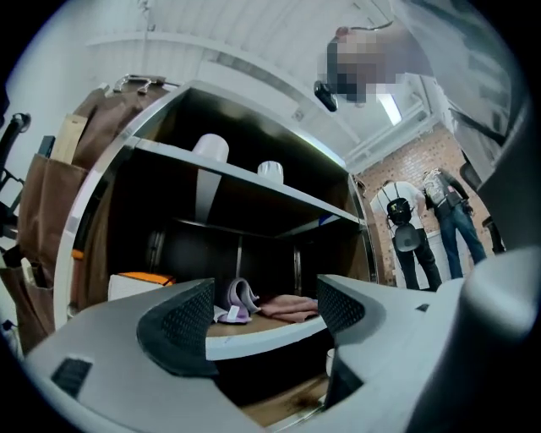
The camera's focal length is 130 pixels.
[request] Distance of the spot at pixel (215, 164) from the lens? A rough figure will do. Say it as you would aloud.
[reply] Twenty-three centimetres.
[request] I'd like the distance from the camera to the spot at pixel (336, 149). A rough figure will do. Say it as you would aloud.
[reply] Two hundred forty-eight centimetres.
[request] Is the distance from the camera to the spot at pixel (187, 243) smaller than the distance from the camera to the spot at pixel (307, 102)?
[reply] Yep.
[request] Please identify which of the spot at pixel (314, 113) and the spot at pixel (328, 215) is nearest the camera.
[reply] The spot at pixel (328, 215).
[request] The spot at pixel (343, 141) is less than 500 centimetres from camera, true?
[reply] Yep.
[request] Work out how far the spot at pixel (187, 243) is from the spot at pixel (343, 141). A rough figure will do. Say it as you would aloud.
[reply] Three hundred thirteen centimetres.
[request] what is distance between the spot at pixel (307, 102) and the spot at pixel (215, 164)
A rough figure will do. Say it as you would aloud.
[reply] Two hundred thirty-eight centimetres.
